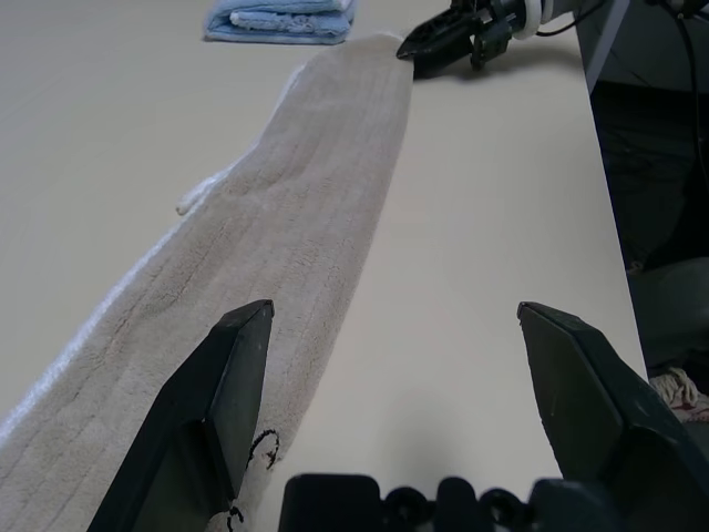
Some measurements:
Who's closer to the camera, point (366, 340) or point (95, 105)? Point (366, 340).
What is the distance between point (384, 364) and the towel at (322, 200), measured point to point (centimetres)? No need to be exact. About 14 cm.
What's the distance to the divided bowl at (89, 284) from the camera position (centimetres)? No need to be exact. Can't see any divided bowl.
